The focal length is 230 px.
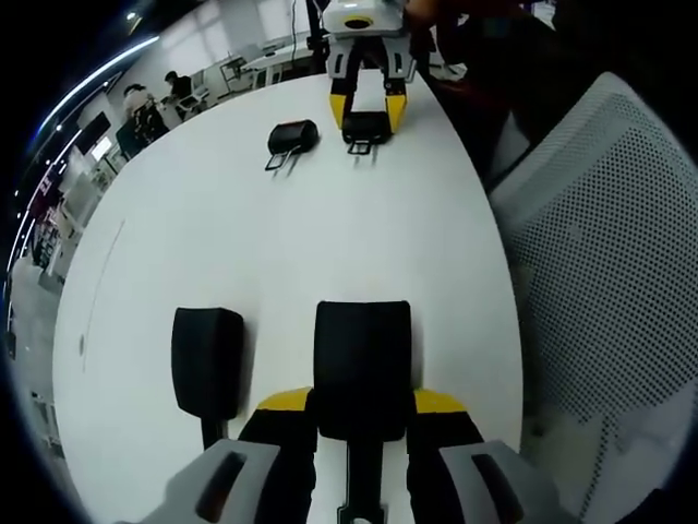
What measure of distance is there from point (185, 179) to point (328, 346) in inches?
14.11

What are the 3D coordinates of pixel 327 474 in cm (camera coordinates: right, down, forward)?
(-2.0, 12.6, 10.8)

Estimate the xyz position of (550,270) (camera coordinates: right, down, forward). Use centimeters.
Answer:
(14.3, -0.6, 13.0)

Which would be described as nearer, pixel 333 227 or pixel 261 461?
pixel 261 461

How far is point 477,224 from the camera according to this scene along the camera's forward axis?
0.171 meters

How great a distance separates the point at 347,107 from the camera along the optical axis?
21.6 centimetres

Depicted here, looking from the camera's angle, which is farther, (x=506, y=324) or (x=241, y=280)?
(x=241, y=280)

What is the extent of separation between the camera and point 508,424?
0.353ft

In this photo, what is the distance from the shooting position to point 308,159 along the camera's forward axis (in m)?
0.227

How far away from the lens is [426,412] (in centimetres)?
7.9

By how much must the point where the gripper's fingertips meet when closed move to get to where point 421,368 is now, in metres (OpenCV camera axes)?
(0.035, -0.002, 0.017)

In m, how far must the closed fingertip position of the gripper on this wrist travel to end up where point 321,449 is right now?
0.057

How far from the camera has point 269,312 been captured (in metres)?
0.158

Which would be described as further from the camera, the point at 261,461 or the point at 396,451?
the point at 396,451

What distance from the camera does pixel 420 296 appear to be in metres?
0.152

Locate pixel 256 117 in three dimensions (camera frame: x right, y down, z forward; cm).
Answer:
(-18.8, -29.5, 31.8)

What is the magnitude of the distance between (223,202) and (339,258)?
0.163 meters

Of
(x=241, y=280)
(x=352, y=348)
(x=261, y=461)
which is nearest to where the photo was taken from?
(x=261, y=461)

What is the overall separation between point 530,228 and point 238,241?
0.254 metres

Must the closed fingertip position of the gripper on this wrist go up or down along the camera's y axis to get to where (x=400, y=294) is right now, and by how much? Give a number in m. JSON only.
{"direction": "up", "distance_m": 0.048}

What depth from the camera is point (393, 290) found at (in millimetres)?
156

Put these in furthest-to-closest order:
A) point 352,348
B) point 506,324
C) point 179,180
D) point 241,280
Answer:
point 179,180 > point 241,280 > point 506,324 > point 352,348

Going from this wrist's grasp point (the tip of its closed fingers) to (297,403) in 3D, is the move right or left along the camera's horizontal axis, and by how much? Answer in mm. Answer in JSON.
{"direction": "left", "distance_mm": 30}

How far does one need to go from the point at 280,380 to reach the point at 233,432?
2.38 inches

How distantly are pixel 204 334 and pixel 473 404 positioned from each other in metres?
0.179

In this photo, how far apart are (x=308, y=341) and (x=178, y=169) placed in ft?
1.338

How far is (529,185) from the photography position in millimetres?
144
